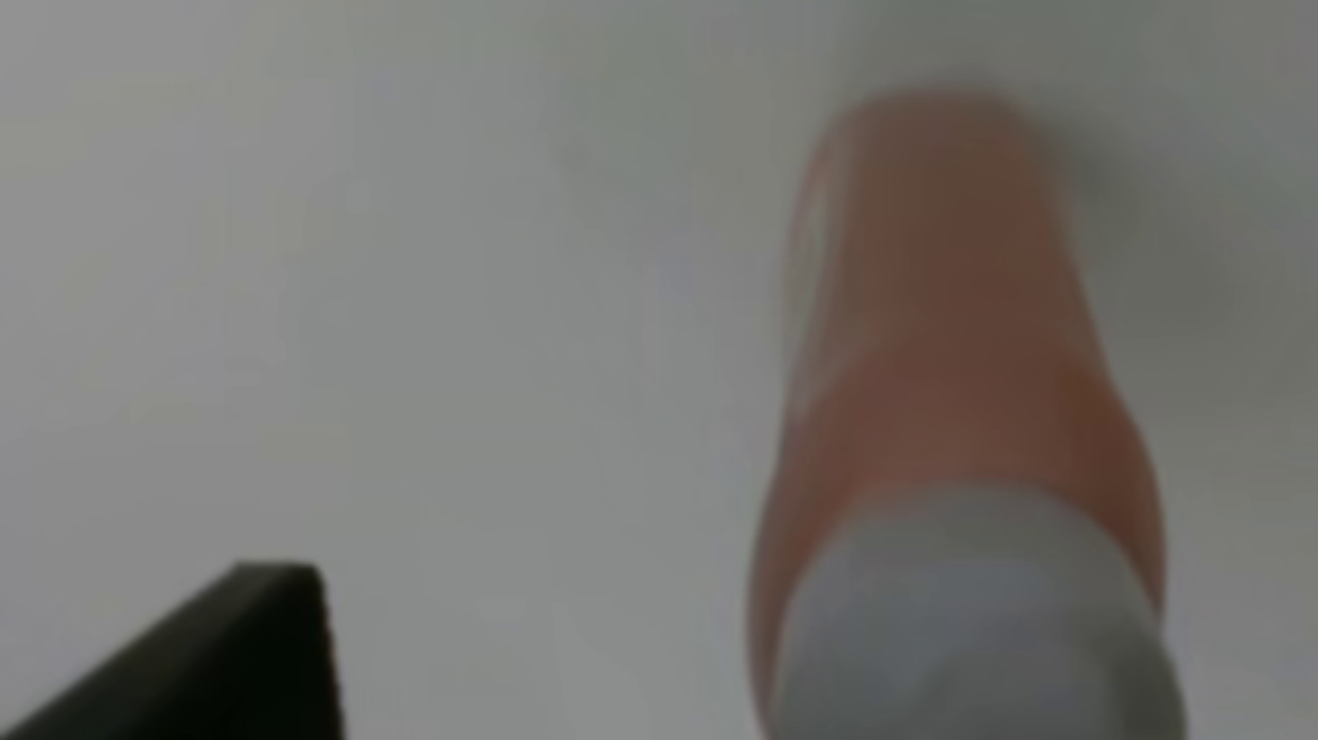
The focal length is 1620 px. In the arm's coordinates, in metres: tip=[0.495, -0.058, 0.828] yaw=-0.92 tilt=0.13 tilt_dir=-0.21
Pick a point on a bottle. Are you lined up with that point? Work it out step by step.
Bottle: pixel (949, 374)
Going straight down, the gripper lands at: (926, 635)
Offset right in the image ≈ 0.003 m
Offset up in the image ≈ 0.017 m
Image right, in the arm's axes = (cos(yaw), sin(yaw)) = (cos(-0.92), sin(-0.92)) = (0.606, -0.796)
Image up, in the arm's axes = (-sin(yaw), cos(yaw)) = (0.796, 0.606)
Move = offset right · image right + offset up · image up = 0.003 · (0.606, -0.796) + 0.017 · (0.796, 0.606) = (0.015, 0.008) m
New position = tip + move = (0.495, -0.058) + (0.015, 0.008) = (0.510, -0.050) m
Length of the move = √(0.015² + 0.008²) = 0.017 m
Lined up (within 0.02 m)? 0.017 < 0.02, so yes
